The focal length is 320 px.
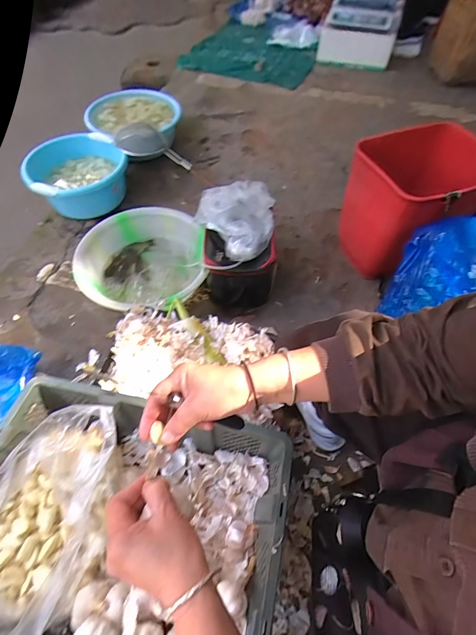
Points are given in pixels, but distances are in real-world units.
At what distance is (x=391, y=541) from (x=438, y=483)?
0.077 m

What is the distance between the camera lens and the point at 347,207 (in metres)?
1.102

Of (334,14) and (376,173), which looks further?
(334,14)

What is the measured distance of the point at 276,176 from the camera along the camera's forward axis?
4.807 ft

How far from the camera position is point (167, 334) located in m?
0.764

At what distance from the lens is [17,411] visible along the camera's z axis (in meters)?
0.542

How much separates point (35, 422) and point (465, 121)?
2.319 meters

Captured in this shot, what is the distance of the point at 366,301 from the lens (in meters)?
1.048

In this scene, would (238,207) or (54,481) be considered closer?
(54,481)

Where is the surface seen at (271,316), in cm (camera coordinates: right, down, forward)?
(10.0, -0.4, 98.2)

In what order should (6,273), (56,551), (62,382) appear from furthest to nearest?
1. (6,273)
2. (62,382)
3. (56,551)

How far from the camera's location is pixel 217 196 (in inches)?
34.30

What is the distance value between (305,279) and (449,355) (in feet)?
2.519

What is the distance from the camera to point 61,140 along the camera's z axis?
1.161m

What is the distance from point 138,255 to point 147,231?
0.087m

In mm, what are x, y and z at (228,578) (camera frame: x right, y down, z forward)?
(-15, 392, 486)

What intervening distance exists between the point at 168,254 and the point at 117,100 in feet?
2.693

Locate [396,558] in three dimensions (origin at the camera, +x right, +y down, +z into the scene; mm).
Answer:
(139, 212, 283)

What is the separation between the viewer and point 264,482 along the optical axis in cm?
56.9

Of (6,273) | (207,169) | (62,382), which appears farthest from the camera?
(207,169)

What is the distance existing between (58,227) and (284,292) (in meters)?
0.868

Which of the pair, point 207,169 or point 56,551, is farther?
point 207,169

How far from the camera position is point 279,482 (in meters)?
0.499
